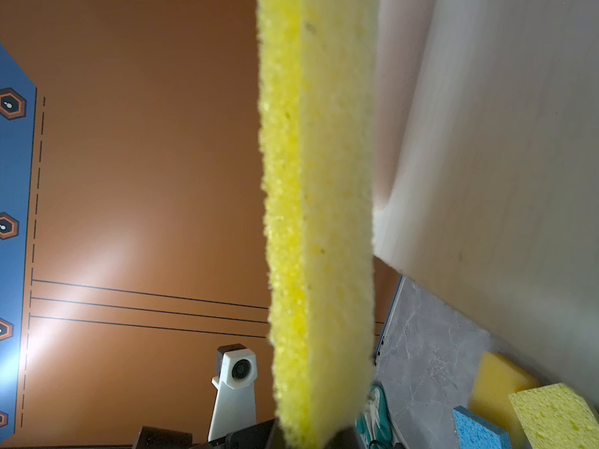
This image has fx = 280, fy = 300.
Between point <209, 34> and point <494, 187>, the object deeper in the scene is point <209, 34>.
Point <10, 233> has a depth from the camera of 530 millimetres.
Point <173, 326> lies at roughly 639 millimetres from the camera.
